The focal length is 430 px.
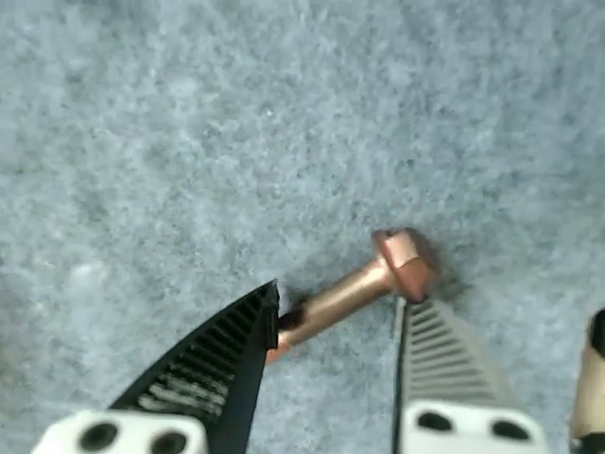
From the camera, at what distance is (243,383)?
9.7cm

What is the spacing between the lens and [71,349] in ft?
0.460

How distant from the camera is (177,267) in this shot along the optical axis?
0.124 metres

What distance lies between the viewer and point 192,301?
129 millimetres

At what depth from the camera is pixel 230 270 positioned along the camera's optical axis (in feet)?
0.405

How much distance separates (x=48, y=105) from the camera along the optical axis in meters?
0.109

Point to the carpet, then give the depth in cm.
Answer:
(188,114), 10.7 cm

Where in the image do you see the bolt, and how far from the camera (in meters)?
(350, 291), 0.113 meters

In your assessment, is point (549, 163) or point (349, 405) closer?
point (549, 163)

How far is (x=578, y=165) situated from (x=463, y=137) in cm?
2.9

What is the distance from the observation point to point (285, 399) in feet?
0.462

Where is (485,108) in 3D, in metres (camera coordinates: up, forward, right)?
(0.028, 0.101, 0.043)

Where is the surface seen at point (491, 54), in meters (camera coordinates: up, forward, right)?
(0.039, 0.096, 0.042)

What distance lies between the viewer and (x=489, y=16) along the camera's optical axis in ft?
0.306

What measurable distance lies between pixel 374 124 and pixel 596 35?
0.167 ft

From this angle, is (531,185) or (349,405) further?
(349,405)

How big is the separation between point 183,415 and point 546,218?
0.097 metres

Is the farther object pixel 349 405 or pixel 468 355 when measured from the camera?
pixel 349 405

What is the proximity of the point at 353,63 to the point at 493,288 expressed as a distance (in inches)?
2.80
